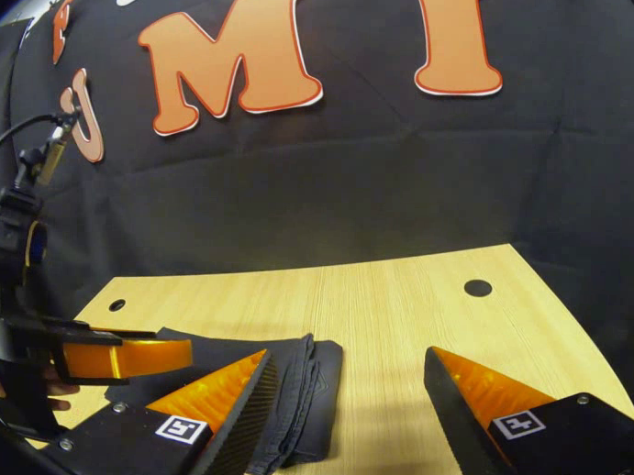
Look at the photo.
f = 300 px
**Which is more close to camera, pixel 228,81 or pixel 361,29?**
Looks like pixel 361,29.

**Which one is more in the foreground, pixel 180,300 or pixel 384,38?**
Pretty sure it's pixel 384,38.

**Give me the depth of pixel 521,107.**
Estimated at 15.3 in.

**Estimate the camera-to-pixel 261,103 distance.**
Estimated at 18.5 in.

